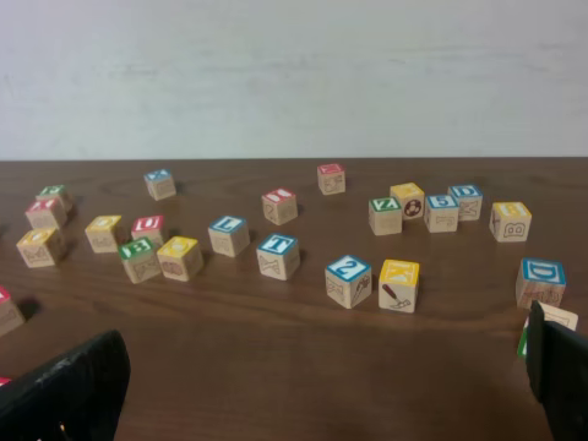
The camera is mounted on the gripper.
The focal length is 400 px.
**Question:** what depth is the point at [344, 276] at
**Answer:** 32.9 centimetres

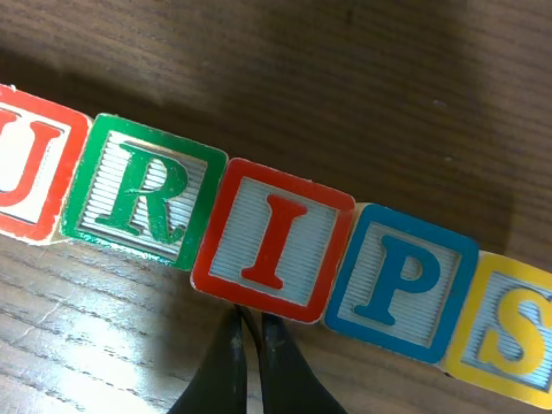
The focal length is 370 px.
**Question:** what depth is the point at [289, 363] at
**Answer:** 6.6 centimetres

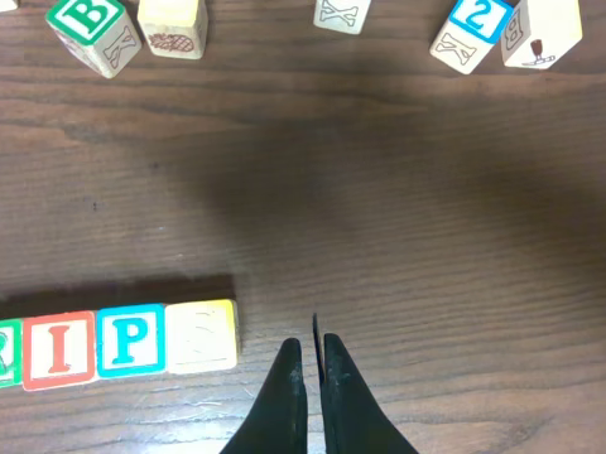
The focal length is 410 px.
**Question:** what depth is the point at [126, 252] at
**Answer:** 21.5 centimetres

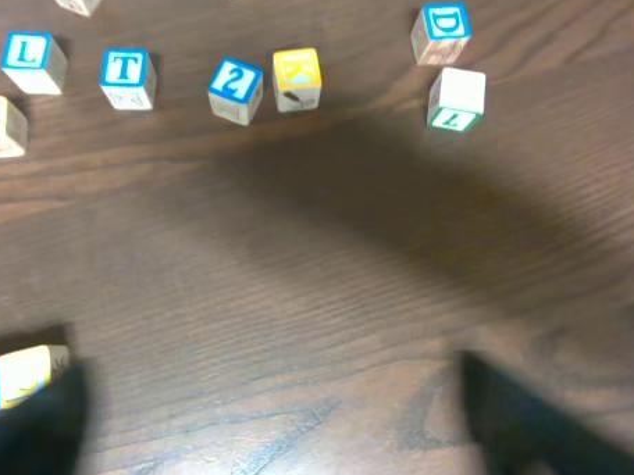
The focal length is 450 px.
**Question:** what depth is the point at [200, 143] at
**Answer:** 32.0 centimetres

